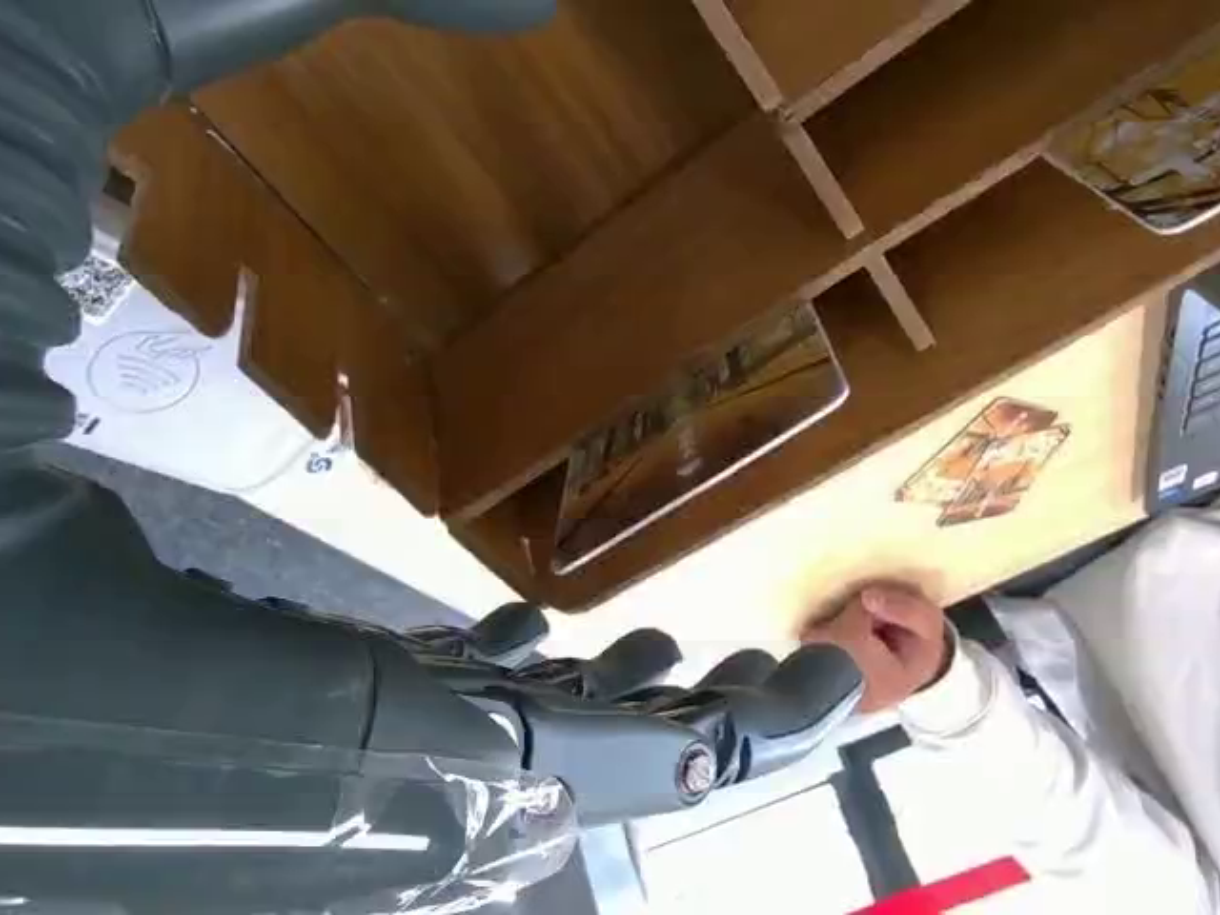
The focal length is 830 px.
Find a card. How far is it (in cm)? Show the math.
Pixel: (1011, 418)
Edges: (907, 502), (1032, 405)
Apparent size = sqrt((1032 - 907)^2 + (502 - 405)^2) = 158 px
True size ≈ 8.6 cm
Depth = focal length * true size / apparent size = 830 * 8.6 / 158 = 45.2 cm
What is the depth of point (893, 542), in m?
0.515
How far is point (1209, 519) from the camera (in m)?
0.843
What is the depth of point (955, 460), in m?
0.448
